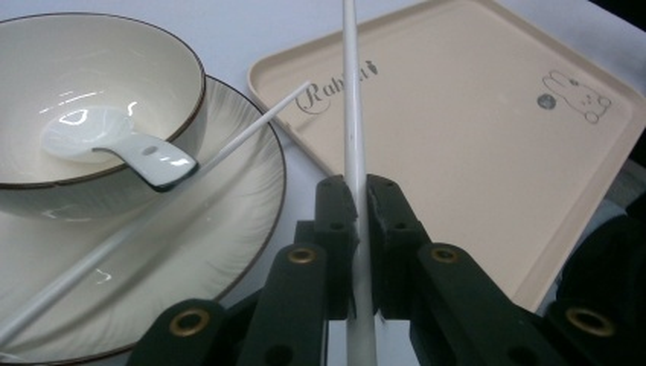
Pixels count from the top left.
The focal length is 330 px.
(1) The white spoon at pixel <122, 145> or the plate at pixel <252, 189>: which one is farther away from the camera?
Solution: the plate
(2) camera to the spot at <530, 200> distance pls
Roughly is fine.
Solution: approx. 0.26 meters
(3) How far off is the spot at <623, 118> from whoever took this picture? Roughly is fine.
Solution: approx. 0.35 meters
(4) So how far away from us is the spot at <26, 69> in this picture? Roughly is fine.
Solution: approx. 0.17 meters
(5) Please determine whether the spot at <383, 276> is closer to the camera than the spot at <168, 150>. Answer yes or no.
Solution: yes
